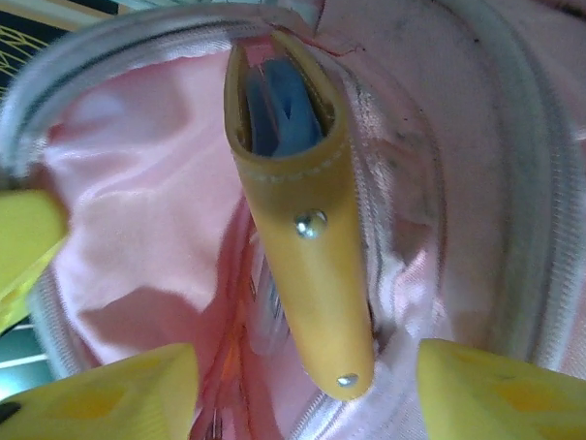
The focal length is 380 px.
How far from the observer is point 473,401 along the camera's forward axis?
63mm

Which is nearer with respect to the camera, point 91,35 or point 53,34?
point 91,35

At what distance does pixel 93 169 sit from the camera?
12.4 cm

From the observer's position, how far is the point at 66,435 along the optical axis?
58 mm

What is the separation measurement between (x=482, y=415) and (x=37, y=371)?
737mm

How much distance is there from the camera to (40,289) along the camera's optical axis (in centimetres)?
12.8

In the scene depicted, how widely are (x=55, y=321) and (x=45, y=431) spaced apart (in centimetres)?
8.6

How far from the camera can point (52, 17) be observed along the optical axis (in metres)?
0.577

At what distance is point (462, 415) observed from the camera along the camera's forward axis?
67 millimetres

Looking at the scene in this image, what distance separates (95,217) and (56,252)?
17 millimetres

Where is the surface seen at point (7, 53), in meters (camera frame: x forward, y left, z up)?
(0.551, 0.413, 0.240)

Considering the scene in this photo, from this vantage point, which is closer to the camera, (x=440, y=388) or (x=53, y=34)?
(x=440, y=388)

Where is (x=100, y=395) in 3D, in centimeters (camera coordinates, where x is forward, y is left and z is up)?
(7.1, 3.6, -3.3)

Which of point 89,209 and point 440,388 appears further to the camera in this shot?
point 89,209

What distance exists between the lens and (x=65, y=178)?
11.8 centimetres

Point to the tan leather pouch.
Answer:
(310, 265)

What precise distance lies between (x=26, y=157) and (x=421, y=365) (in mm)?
119

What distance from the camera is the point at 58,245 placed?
0.385 ft
